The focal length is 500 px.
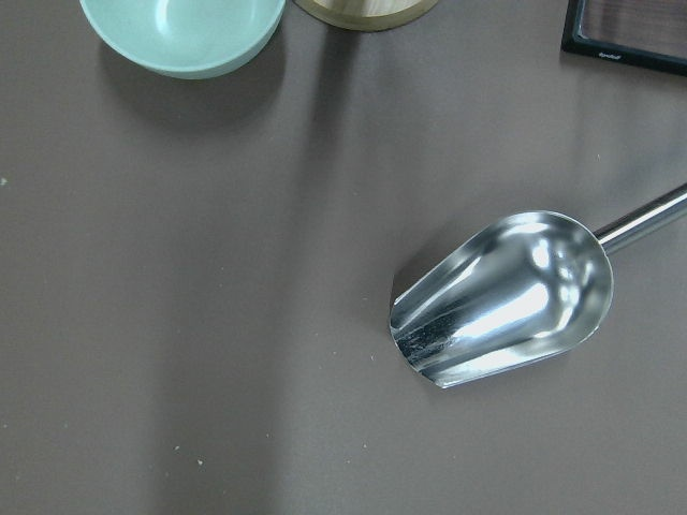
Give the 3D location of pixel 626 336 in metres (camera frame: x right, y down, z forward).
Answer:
(0.206, 0.059, 0.363)

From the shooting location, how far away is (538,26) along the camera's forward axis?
0.369 m

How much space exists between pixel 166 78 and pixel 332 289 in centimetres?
19.5

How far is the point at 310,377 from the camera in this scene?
0.357 meters

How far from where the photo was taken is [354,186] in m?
0.362

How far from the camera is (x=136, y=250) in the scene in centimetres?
35.7

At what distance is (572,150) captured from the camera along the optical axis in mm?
366

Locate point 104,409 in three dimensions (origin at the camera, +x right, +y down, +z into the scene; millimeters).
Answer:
(-171, 110, 354)

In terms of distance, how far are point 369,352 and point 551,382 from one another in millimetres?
134

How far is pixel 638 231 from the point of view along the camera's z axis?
31.7cm

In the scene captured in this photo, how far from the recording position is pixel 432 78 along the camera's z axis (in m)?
0.365

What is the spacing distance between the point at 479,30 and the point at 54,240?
1.135ft

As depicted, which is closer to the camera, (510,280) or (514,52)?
(510,280)

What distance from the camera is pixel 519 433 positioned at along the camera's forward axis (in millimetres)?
359

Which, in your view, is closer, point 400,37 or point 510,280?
point 510,280

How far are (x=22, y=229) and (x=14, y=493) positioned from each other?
188 mm

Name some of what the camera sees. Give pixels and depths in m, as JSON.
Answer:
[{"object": "metal scoop", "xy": [505, 302], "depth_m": 0.341}]
